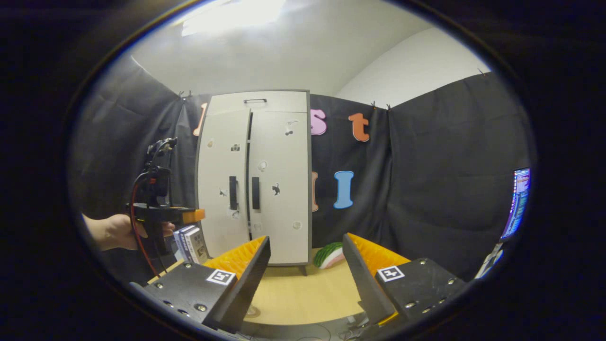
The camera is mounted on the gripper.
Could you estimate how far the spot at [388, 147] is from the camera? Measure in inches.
47.2 inches

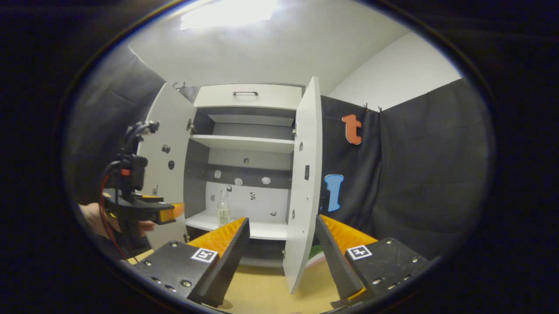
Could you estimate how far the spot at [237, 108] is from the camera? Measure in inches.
22.6 inches

